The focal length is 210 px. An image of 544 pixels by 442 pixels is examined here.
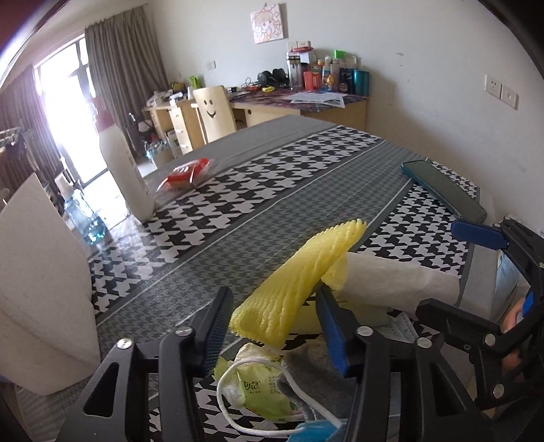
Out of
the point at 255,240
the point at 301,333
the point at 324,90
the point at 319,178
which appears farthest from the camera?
the point at 324,90

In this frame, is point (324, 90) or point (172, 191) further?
point (324, 90)

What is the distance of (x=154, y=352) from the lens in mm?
64

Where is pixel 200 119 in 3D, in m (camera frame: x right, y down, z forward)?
(-0.491, -0.791, 1.188)

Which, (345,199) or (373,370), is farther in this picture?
(345,199)

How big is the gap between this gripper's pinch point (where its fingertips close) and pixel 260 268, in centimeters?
6.5

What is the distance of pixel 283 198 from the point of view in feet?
0.865

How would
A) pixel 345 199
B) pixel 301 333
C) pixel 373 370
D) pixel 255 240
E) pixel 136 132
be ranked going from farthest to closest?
pixel 136 132, pixel 345 199, pixel 255 240, pixel 301 333, pixel 373 370

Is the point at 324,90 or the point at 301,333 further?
the point at 324,90

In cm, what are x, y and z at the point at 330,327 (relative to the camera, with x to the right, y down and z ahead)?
(2.5, 4.0, 8.4)

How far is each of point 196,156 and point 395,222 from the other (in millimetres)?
388

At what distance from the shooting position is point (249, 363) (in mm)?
103

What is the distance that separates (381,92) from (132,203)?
1158 millimetres

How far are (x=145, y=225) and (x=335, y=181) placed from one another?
0.280 m

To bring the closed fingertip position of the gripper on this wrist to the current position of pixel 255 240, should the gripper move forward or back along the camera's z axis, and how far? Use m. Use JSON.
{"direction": "forward", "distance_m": 0.090}

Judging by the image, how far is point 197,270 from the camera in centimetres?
20.0

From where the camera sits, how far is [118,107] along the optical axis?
2.101 m

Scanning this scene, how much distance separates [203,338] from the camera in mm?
72

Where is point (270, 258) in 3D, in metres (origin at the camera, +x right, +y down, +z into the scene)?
(-0.003, 0.021, 0.202)

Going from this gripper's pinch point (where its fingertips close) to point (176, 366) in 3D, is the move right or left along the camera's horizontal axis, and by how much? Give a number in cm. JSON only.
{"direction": "left", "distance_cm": 3.2}

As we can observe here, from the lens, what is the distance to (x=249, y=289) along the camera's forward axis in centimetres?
18.1

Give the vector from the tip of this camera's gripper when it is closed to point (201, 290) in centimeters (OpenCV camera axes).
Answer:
(-6.7, 1.5, 5.4)

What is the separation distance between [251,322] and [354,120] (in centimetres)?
104.8

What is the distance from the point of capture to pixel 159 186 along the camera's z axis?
31.0 cm

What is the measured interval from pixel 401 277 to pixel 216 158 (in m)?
0.366

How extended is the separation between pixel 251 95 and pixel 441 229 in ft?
3.578

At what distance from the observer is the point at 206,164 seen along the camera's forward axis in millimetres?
319
